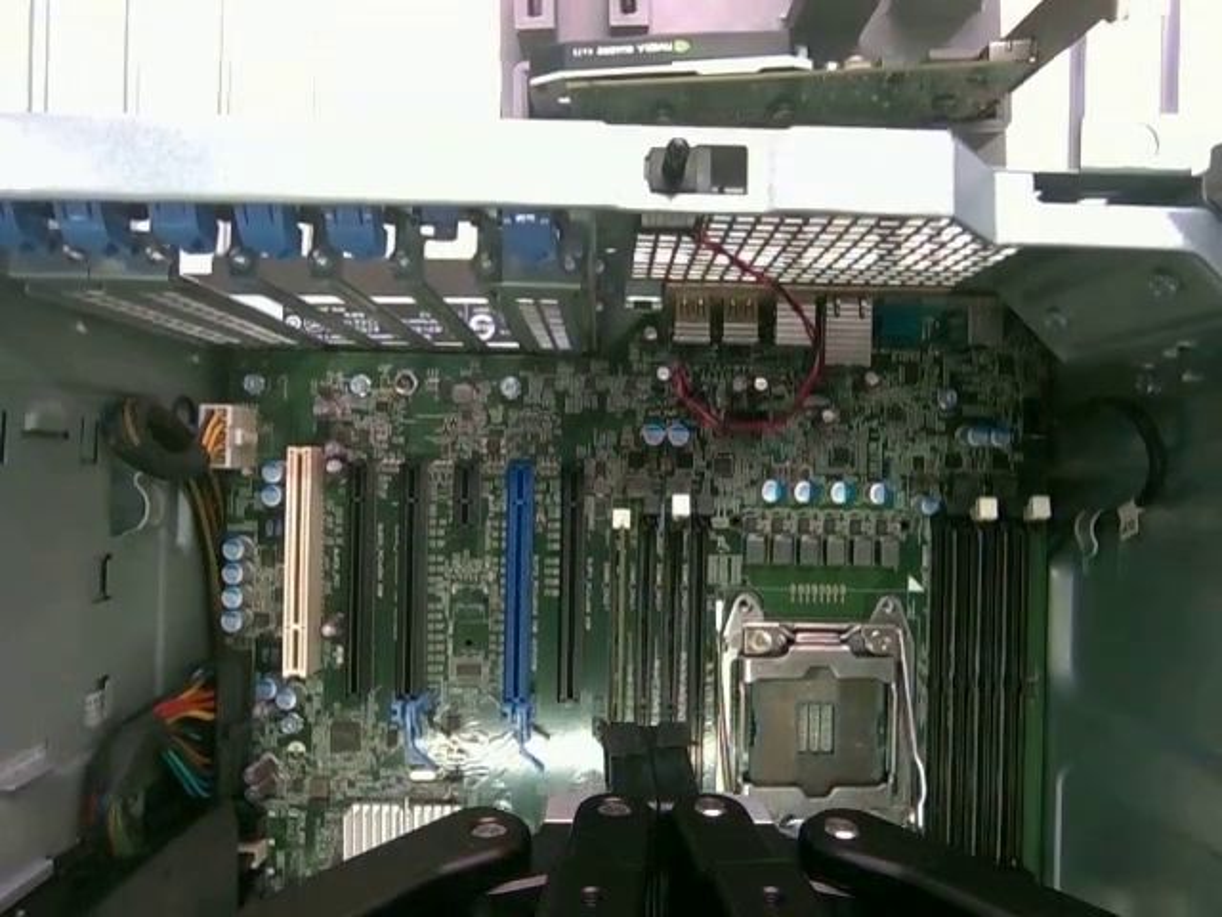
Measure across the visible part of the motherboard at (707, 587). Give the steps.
Physical size ≈ 31.4 cm
Edges: (225, 604), (1038, 576)
Size in the image = sqrt((1038 - 225)^2 + (604 - 576)^2) = 813 px
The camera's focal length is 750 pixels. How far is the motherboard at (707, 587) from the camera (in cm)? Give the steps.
Depth = focal length * physical size / size in the image = 750 * 31.4 / 813 = 29.0 cm
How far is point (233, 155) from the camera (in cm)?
14.2
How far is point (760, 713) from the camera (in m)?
0.290
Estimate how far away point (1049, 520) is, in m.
0.295
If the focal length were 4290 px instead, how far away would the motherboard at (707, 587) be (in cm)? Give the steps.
Depth = focal length * physical size / size in the image = 4290 * 31.4 / 813 = 165.7 cm
